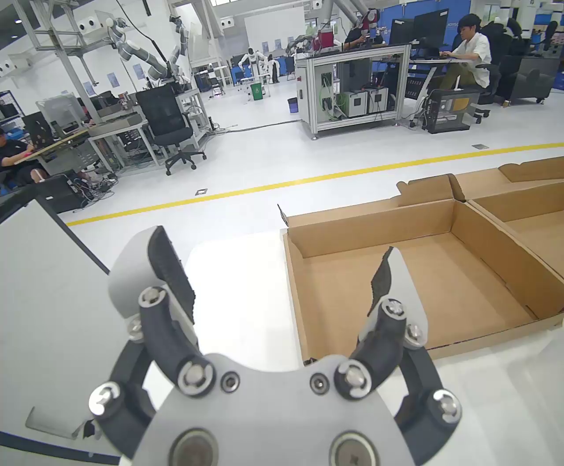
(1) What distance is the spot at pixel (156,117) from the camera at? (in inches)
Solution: 111.3 inches
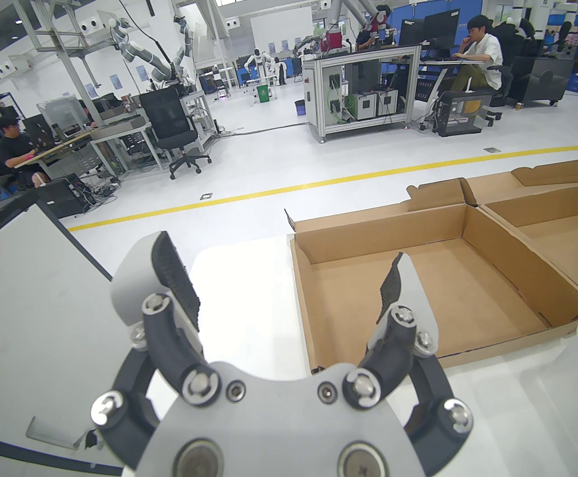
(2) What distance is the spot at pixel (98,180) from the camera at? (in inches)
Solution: 134.5 inches
